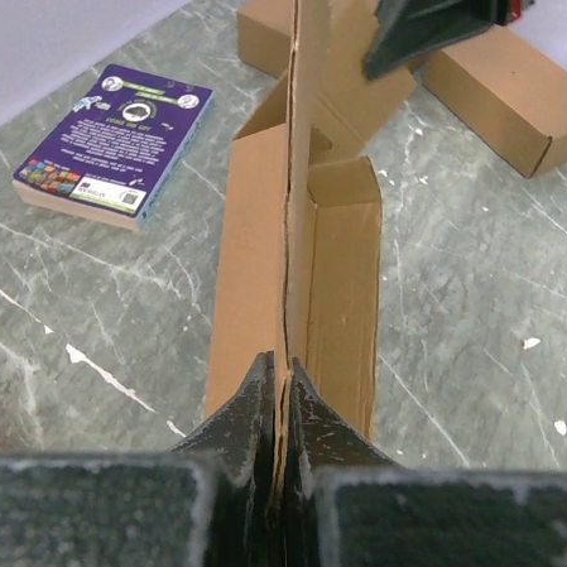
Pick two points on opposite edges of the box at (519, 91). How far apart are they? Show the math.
Physical span ≈ 11.1 cm
Opposite edges: (484, 140), (546, 57)
Span in the image = √((546 − 484)² + (140 − 57)²) = 104 px
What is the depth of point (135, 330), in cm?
41.7
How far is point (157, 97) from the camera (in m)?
0.54
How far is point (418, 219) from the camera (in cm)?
47.6
